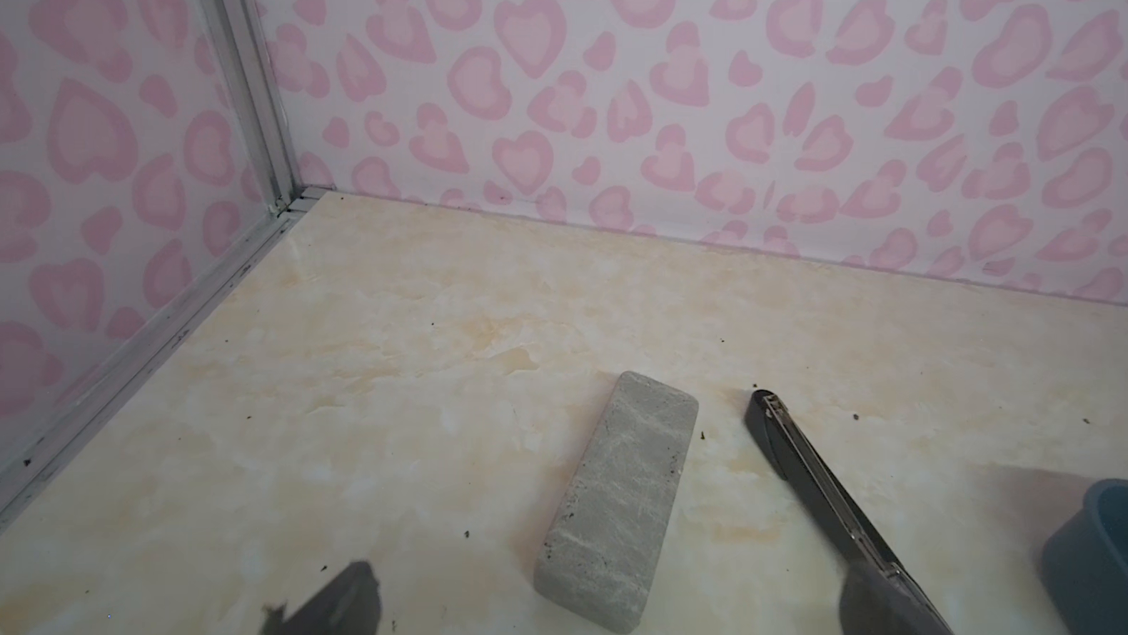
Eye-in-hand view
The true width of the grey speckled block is 2.5 in.
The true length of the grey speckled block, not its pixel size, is 6.2 in.
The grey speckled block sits 11.1 in from the camera.
